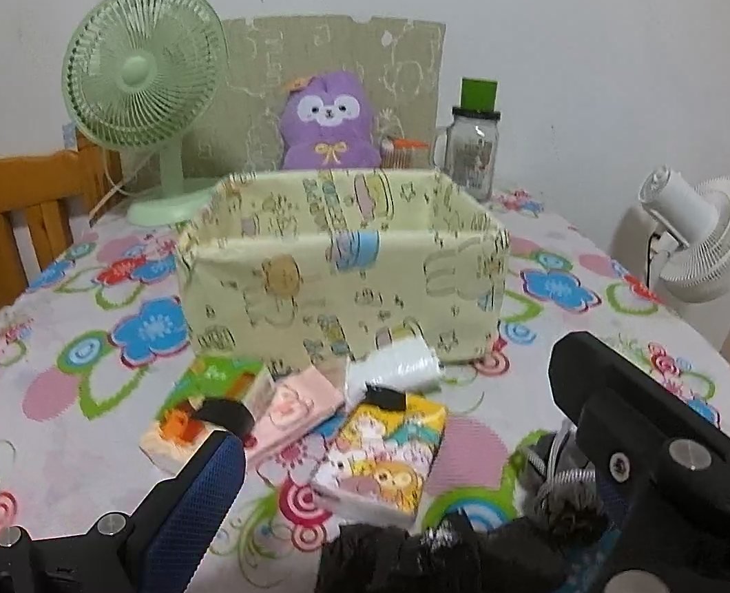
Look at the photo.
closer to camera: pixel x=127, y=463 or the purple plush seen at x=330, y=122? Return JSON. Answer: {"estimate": "pixel x=127, y=463"}
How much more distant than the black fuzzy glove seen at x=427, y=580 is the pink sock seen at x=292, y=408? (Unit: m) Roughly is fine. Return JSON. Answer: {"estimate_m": 0.11}
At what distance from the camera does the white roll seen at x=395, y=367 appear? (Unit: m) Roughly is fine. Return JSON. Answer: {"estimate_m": 0.25}
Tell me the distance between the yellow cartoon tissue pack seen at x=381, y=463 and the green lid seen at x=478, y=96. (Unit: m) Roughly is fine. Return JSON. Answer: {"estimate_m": 0.53}
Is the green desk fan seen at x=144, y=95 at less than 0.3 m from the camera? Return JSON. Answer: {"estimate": false}
